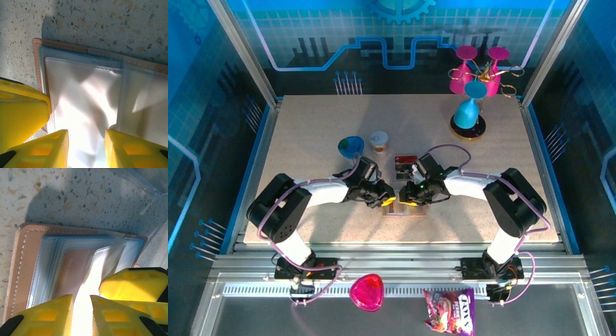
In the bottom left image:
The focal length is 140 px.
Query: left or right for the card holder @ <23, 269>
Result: Left.
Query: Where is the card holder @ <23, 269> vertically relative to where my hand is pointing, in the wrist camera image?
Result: Up by 32 millimetres.
